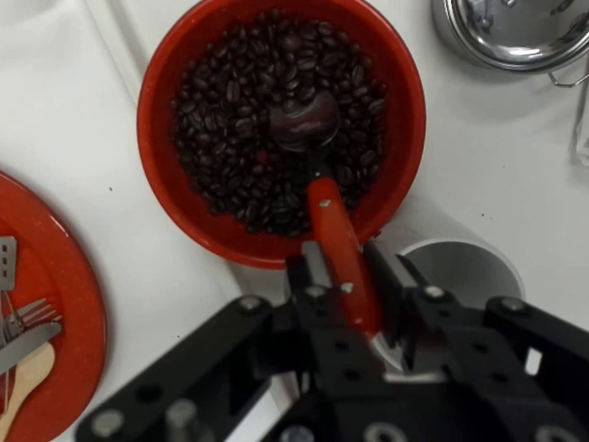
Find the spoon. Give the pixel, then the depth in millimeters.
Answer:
(332, 214), 184 millimeters

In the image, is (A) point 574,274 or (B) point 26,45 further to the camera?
(A) point 574,274

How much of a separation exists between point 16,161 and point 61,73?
0.238 ft

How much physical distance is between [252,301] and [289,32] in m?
0.187

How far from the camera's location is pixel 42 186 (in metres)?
0.317

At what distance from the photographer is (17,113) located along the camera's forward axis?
304 millimetres

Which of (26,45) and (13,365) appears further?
(13,365)

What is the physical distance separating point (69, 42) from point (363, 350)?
11.70 inches

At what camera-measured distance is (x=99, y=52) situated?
0.296 metres

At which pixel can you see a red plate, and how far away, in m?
(77, 344), 0.334 m

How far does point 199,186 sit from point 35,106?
5.33 inches

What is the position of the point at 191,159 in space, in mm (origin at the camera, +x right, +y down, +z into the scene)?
(-65, -38, 279)

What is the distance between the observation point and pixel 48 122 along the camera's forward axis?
1.003 ft

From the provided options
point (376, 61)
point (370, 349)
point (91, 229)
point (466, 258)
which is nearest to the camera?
point (370, 349)

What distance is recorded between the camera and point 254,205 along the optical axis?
0.951 feet

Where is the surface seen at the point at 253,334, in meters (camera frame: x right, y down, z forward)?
(-0.010, 0.028, 0.112)

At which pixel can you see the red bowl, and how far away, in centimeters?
(407, 122), 25.9 centimeters

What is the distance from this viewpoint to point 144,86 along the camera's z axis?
24.2 centimetres

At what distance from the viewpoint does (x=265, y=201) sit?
290 mm

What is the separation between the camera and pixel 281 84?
26.5 centimetres
